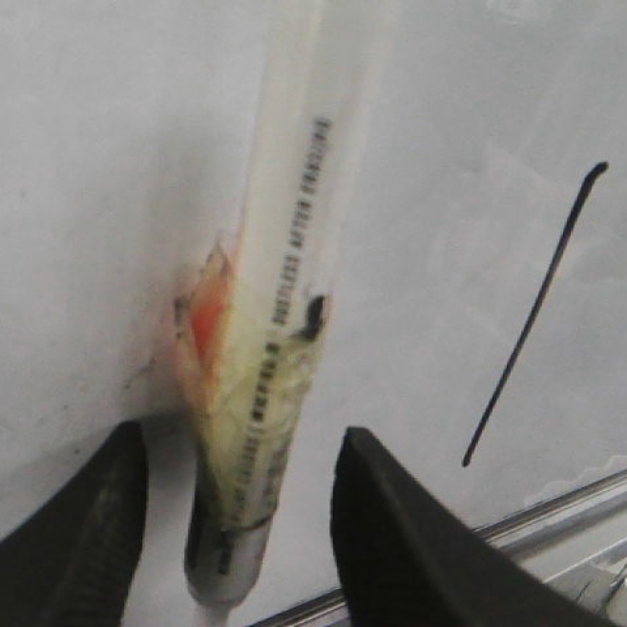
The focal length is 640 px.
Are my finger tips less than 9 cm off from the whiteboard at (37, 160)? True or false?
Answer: true
